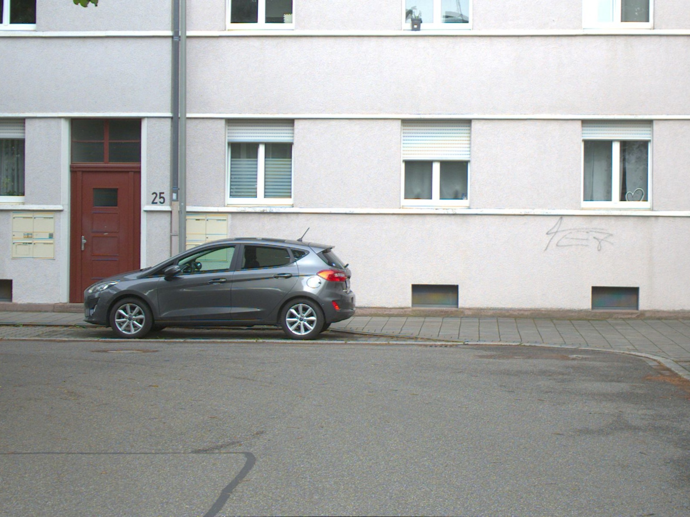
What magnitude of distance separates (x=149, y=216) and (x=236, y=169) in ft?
5.74

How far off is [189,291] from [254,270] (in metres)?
0.98

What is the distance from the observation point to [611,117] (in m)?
24.7

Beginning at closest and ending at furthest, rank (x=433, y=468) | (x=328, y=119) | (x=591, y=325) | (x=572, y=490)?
(x=572, y=490), (x=433, y=468), (x=591, y=325), (x=328, y=119)

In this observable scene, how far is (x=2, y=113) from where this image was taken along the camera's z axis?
84.3 feet

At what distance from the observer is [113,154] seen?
28080 mm

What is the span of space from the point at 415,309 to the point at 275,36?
205 inches

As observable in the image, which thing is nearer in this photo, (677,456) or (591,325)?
(677,456)

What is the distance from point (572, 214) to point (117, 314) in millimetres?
8039

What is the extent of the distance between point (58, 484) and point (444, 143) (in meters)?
16.9

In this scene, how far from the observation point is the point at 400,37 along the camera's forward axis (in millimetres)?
25067

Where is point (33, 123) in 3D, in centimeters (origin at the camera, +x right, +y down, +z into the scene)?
(-544, -235, 2580)

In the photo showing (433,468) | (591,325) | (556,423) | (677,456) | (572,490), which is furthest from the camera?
(591,325)

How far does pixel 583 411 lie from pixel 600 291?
40.3 feet

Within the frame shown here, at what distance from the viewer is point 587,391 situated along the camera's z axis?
14471 millimetres

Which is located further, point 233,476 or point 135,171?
point 135,171

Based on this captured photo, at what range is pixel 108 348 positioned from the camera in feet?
62.6

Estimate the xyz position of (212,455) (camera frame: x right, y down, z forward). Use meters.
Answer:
(-0.91, 1.35, 10.15)

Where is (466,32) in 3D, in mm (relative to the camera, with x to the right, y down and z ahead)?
(2062, -3803, 24980)

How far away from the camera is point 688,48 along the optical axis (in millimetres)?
24656

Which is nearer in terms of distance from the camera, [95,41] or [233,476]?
[233,476]

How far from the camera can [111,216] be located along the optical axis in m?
25.8

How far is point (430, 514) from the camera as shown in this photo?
8042mm
